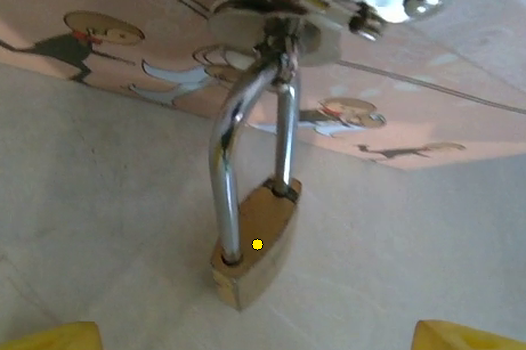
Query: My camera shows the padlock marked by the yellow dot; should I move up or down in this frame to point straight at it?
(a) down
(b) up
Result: b
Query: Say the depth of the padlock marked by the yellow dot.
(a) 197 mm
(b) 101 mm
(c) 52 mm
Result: b
